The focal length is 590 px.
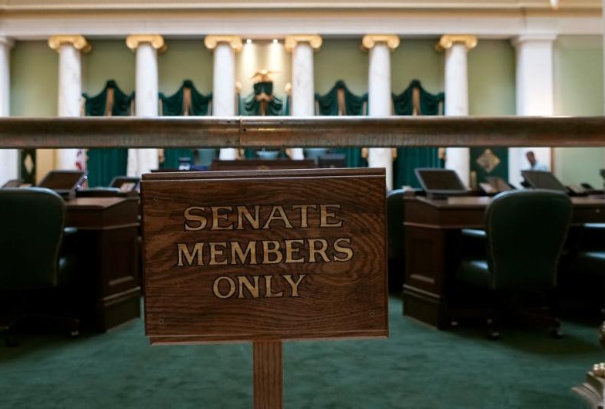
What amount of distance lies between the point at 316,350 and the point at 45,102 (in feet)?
46.7

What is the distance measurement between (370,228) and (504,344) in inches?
136

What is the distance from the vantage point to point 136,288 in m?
4.87

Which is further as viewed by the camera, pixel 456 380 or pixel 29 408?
pixel 456 380

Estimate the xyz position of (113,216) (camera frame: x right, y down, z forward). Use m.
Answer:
(-1.50, 0.10, 4.62)

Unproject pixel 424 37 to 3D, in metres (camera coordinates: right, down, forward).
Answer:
(3.37, -4.65, 16.64)

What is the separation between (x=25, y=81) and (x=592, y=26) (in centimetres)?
1529

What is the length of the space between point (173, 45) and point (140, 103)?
2223mm

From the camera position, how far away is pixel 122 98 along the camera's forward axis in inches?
616

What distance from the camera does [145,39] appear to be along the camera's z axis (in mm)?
15225

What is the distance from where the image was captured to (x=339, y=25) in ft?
51.0

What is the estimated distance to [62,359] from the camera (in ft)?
11.7

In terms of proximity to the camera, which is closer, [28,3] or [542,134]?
[542,134]

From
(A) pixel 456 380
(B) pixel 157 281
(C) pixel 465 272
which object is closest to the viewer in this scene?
(B) pixel 157 281

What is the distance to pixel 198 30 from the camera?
1529cm

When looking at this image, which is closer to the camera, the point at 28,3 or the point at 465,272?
the point at 465,272

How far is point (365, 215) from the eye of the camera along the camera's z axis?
3.56 ft

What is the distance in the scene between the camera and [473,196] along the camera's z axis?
630 centimetres

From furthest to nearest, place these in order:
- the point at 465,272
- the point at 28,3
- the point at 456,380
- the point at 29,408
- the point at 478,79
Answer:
the point at 478,79
the point at 28,3
the point at 465,272
the point at 456,380
the point at 29,408

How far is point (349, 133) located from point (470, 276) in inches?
141

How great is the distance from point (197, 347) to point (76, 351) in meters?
0.81

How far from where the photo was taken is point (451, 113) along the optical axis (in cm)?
1617

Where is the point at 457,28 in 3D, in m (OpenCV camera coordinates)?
(4.08, -4.68, 15.92)
